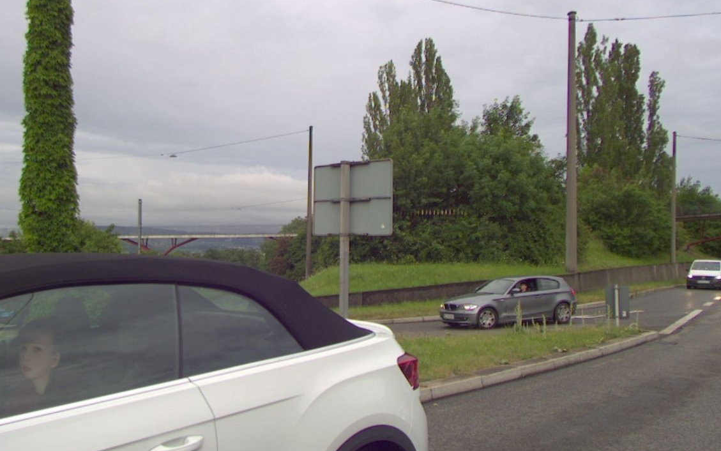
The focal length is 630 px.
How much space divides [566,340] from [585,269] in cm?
1918

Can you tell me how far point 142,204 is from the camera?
1523 centimetres

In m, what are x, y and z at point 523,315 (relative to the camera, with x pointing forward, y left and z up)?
(18.84, -4.51, -2.48)

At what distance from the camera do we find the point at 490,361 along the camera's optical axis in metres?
9.25

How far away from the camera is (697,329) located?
1697cm

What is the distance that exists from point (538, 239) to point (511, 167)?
13.2 feet

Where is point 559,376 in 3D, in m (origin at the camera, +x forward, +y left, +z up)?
(9.13, -2.65, -2.00)

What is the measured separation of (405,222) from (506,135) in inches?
313

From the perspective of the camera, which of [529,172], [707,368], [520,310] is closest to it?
[707,368]

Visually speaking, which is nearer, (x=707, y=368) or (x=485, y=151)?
(x=707, y=368)

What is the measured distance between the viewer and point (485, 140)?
36245 millimetres

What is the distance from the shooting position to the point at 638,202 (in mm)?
48670

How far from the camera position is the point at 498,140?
34.6 metres

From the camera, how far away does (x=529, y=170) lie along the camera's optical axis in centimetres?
3468

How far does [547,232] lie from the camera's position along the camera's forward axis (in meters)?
34.0

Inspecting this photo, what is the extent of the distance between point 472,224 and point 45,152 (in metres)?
23.3

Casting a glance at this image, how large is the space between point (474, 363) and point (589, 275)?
23.2 metres

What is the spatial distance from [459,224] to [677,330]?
16.9 m

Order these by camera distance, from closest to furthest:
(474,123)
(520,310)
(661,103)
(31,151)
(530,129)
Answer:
(31,151)
(520,310)
(530,129)
(474,123)
(661,103)

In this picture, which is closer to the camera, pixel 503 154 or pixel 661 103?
pixel 503 154

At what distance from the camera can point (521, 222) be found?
33.4m

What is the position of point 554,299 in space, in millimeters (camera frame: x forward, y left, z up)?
(19494, -5497, -2085)

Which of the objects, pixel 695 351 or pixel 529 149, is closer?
pixel 695 351
